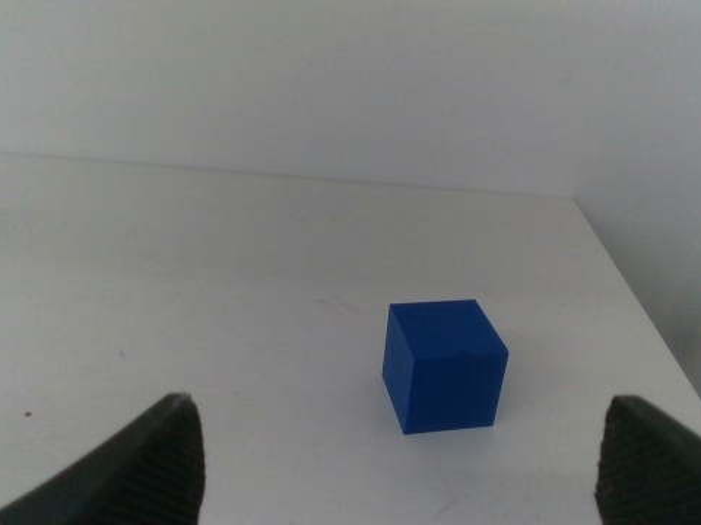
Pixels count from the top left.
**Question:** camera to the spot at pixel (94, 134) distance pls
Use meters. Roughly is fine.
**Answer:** 0.64 meters.

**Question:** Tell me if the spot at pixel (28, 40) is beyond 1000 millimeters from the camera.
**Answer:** No.

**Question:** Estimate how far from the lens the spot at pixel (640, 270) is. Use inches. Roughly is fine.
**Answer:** 27 inches.

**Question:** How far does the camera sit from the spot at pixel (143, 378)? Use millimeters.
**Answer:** 372 millimeters.

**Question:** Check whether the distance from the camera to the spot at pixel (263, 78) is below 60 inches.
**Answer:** Yes.

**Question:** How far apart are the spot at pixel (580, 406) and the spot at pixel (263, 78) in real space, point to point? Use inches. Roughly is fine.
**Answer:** 16 inches.

